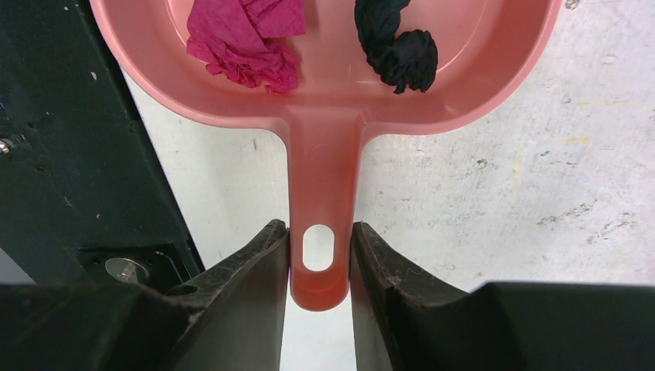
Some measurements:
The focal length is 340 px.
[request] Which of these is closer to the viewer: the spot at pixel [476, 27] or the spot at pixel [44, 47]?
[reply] The spot at pixel [476, 27]
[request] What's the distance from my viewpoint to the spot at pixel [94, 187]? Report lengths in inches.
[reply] 7.8 inches
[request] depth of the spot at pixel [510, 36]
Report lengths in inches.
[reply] 4.5 inches
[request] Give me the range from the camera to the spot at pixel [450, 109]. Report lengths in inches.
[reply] 4.7 inches
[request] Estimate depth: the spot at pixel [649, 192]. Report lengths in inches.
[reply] 7.2 inches
